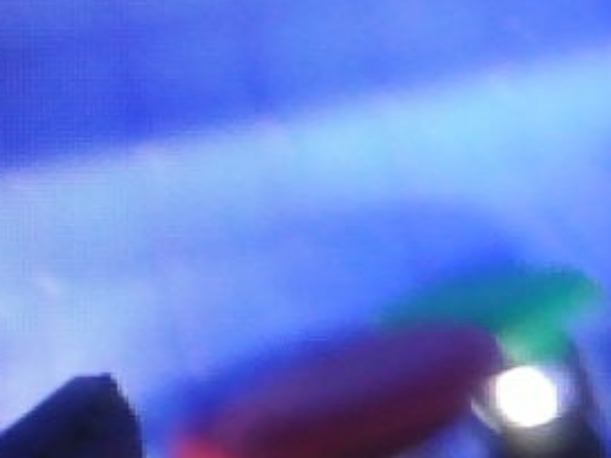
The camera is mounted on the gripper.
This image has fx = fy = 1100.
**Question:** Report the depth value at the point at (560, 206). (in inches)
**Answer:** 7.8

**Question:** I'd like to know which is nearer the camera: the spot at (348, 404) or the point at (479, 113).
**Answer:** spot at (348, 404)

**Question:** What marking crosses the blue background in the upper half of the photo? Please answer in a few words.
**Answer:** A blurry, lighter blue diagonal band.

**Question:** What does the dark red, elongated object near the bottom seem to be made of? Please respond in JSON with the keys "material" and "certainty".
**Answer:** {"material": "unclear, possibly plastic", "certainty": "low"}

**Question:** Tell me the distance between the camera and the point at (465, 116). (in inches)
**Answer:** 7.9

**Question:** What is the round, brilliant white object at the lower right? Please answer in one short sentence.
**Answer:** It appears to be a bright light or a strong reflection, though the blur makes its exact nature uncertain.

